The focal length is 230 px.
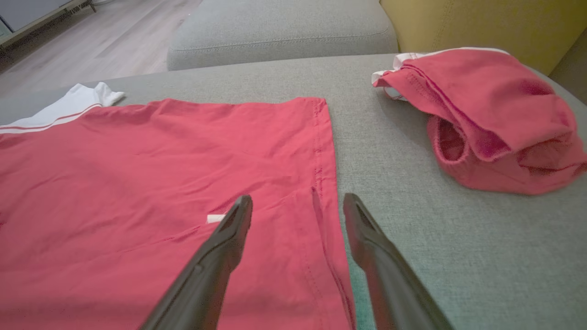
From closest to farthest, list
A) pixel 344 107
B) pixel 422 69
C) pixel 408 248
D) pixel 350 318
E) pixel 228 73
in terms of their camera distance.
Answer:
pixel 350 318 < pixel 408 248 < pixel 422 69 < pixel 344 107 < pixel 228 73

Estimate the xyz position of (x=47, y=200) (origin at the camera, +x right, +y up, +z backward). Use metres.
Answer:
(-0.223, -0.016, -0.193)

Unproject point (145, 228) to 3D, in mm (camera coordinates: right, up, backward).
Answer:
(-111, -34, -167)

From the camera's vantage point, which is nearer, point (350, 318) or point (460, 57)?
point (350, 318)

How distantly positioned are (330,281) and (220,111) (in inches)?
8.00

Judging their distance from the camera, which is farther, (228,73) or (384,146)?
(228,73)

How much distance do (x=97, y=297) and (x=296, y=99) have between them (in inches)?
9.15

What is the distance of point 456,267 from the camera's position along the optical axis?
0.14 metres

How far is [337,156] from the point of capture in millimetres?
201

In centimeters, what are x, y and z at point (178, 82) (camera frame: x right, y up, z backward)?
(-16.1, 14.0, -31.0)

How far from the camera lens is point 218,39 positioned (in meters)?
0.50

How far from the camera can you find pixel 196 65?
0.51 metres

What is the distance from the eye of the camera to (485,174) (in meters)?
0.17

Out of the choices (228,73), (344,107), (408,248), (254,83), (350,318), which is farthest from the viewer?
(228,73)

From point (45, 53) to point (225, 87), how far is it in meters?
2.37

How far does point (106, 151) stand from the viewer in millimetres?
223

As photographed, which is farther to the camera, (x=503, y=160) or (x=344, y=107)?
(x=344, y=107)

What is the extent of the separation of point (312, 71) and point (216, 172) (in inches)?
7.84

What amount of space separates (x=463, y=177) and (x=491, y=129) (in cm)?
4.2

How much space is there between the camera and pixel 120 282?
0.14 metres

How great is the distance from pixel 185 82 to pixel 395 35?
0.48 m

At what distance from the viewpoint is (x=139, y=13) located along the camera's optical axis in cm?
191.6

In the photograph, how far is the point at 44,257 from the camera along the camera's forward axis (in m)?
0.16
